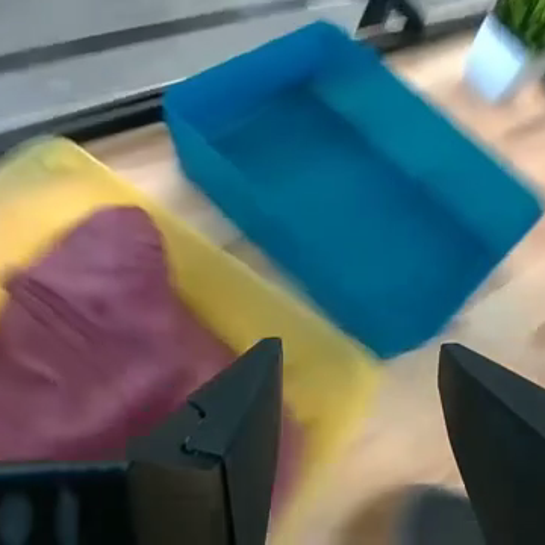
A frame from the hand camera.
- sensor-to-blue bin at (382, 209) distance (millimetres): 432
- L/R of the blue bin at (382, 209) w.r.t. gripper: right
